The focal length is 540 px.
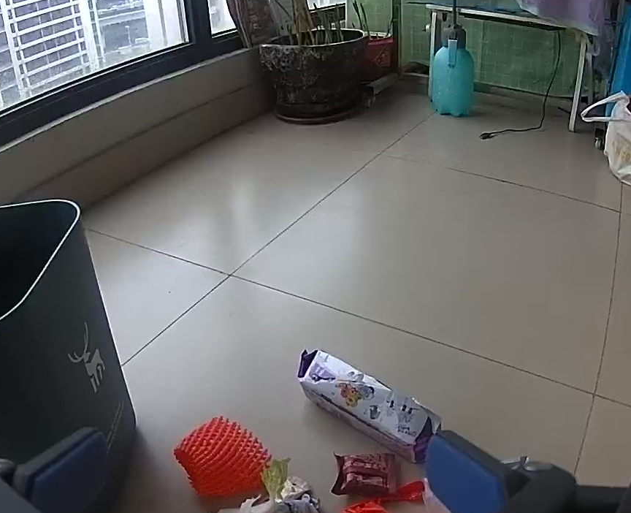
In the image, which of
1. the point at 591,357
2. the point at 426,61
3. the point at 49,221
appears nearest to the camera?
the point at 49,221

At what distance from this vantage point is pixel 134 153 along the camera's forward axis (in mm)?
1368

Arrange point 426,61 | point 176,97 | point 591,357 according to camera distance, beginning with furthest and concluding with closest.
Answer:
point 426,61
point 176,97
point 591,357

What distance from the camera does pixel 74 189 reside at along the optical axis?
1.21 meters

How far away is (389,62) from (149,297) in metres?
1.50

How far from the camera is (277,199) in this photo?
1202 millimetres

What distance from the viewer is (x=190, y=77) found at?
150.6cm

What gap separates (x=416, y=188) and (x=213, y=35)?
92.7cm

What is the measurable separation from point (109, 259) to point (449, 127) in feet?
3.69

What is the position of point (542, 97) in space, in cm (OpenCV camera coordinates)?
(82.6, -58.7, 184.7)

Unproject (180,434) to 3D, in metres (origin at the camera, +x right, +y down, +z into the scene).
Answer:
(-0.159, 0.209, 0.618)

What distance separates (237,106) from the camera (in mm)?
1723

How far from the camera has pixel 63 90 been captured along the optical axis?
1.20 m

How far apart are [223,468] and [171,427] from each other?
13.3 cm

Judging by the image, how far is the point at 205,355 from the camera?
74.4cm

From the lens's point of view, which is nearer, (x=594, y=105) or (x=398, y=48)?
(x=594, y=105)

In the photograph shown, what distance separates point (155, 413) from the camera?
64.6cm

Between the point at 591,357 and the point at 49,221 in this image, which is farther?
the point at 591,357

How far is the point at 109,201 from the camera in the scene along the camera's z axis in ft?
4.15

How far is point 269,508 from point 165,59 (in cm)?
138.3

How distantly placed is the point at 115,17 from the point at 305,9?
0.79 metres

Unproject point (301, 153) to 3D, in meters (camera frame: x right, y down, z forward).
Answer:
(-0.033, -0.276, 1.468)
